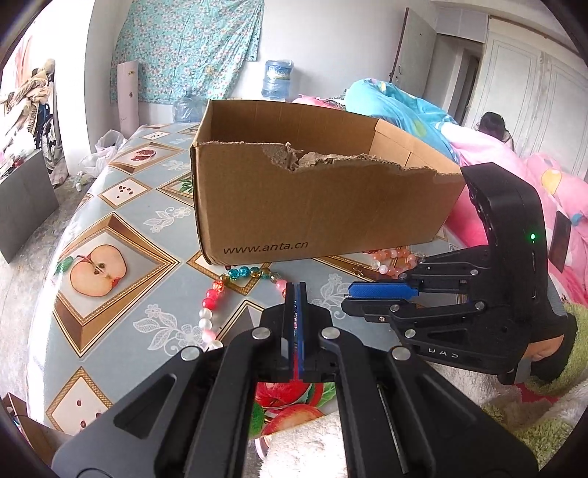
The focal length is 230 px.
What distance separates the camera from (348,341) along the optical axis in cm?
7.4

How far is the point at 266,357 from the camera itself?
0.073m

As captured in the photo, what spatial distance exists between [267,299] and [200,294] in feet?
0.189

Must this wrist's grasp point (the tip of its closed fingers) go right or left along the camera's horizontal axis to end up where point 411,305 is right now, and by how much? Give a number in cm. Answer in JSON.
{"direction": "right", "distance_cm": 8.3}

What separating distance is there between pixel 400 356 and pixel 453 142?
0.758 meters

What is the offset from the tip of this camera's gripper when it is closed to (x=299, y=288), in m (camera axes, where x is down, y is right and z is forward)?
(-0.007, 0.002, -0.017)

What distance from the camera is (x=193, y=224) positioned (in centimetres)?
23.4

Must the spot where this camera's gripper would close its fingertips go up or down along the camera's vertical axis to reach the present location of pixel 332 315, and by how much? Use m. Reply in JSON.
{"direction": "down", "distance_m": 0.033}

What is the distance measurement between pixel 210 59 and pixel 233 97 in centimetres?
47.0

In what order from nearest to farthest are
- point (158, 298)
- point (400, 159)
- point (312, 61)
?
point (158, 298) < point (400, 159) < point (312, 61)

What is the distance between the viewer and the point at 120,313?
0.135 meters

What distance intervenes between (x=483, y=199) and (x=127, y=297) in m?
0.269

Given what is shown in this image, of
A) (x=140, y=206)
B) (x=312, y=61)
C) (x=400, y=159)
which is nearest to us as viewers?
(x=140, y=206)

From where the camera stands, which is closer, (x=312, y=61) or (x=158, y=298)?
(x=158, y=298)

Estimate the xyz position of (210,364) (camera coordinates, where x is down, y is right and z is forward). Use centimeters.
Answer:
(4.8, -3.1, 6.8)

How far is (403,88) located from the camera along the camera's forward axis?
7.029 feet

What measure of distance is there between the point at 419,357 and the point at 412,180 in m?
0.173

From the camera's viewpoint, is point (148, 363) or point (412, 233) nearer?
point (148, 363)

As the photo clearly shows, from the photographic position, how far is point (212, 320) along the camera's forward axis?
15.8 cm

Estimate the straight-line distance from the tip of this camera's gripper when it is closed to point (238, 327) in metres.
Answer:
0.062

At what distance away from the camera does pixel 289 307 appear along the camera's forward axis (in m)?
0.099

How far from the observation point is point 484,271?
0.129 metres

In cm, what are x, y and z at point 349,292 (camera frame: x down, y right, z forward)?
(5.1, 4.8, 19.0)

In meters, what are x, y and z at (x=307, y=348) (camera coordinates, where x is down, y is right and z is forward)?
(0.042, 0.005, 0.076)

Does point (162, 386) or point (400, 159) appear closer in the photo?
point (162, 386)

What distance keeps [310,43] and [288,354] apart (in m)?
2.457

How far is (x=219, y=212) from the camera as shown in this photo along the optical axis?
0.519ft
